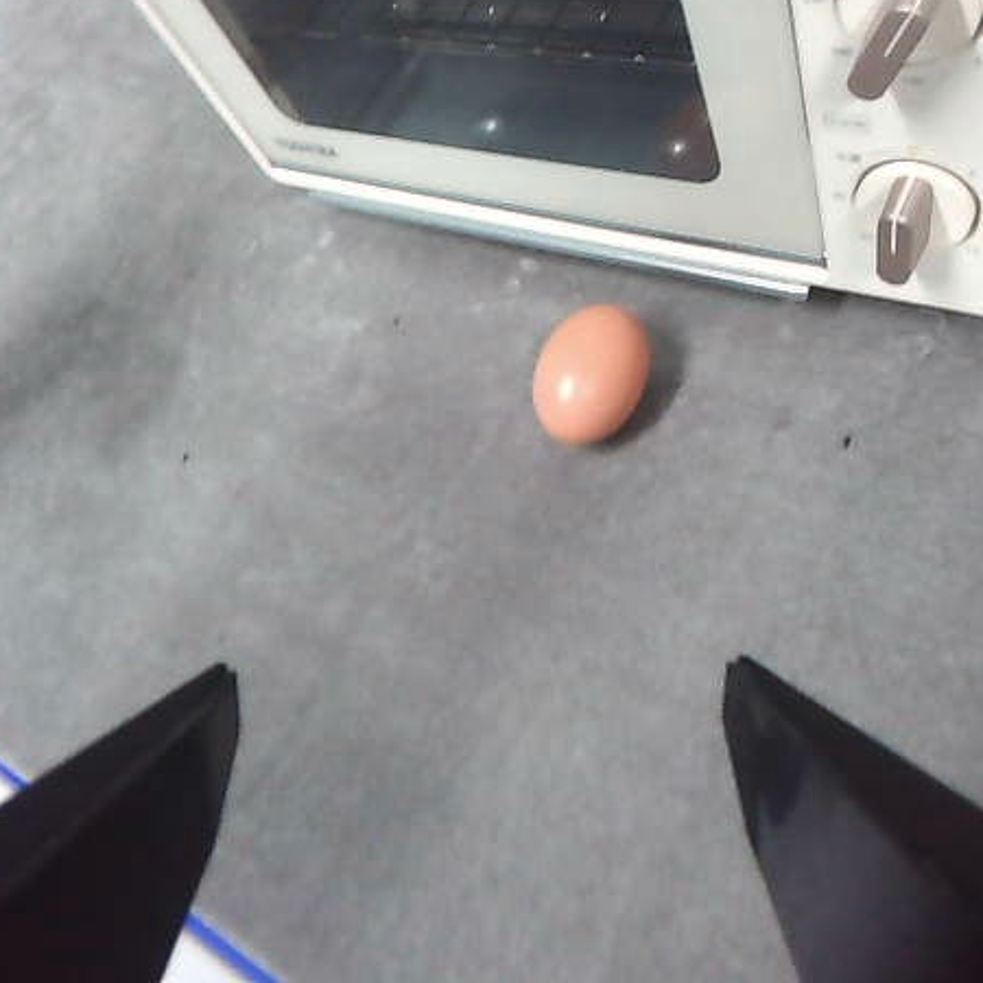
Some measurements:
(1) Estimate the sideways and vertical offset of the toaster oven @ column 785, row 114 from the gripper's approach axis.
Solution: right 9.2cm, up 6.0cm
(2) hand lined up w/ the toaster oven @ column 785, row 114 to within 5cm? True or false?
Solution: false
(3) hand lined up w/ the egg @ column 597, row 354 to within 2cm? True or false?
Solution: false
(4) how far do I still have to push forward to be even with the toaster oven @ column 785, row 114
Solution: 21.4cm
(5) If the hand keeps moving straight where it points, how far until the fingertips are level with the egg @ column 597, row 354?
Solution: 26.1cm
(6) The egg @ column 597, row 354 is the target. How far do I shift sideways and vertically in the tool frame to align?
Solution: right 4.4cm, down 2.8cm
